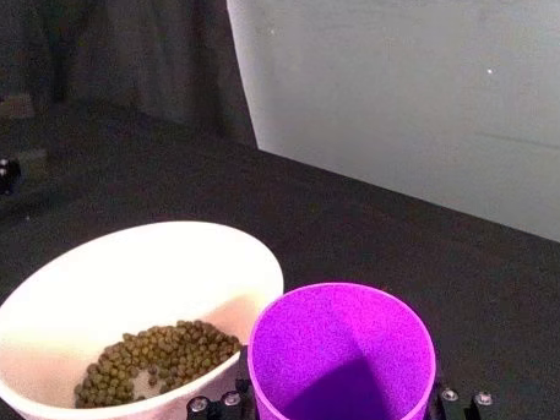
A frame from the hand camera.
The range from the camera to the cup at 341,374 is 168 millimeters.
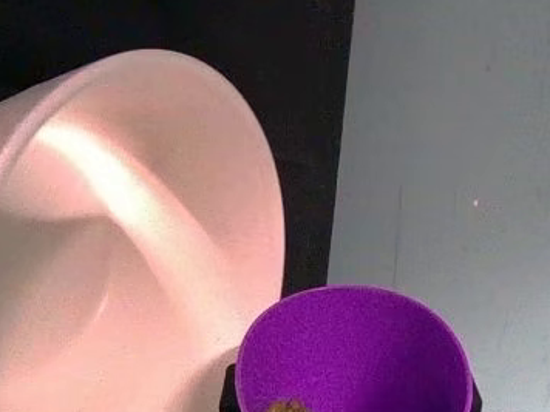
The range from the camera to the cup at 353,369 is 168 millimeters.
